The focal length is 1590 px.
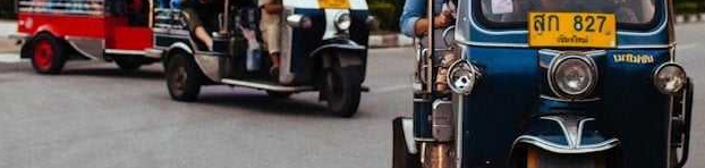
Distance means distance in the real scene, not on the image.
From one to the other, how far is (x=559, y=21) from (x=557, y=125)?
1.46ft

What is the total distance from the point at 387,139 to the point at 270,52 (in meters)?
2.46

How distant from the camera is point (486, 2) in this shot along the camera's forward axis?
21.3 ft

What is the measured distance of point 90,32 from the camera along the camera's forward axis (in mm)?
17421

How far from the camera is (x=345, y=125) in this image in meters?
12.7

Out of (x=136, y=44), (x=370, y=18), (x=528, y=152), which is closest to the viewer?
(x=528, y=152)

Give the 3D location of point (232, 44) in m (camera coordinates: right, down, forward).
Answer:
(-1.08, -0.35, 14.36)

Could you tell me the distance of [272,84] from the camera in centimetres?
1396

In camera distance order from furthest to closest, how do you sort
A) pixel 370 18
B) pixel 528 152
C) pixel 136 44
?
pixel 136 44, pixel 370 18, pixel 528 152

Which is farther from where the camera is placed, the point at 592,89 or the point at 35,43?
the point at 35,43

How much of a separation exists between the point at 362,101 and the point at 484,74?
8.48m

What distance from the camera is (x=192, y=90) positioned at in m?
14.6

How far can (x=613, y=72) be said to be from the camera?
6.25 meters

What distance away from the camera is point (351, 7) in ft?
46.9

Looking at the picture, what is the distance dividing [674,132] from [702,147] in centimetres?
474

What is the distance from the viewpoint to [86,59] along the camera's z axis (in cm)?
1860

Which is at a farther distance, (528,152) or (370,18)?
(370,18)

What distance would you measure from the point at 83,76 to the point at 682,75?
11.9 metres

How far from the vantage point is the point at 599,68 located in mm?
6213

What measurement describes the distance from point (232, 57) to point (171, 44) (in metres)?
1.05

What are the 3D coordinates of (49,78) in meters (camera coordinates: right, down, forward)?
(-3.27, -0.05, 17.02)

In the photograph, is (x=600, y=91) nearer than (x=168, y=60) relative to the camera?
Yes

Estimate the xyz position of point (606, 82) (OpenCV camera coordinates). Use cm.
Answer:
(99, -1, 623)
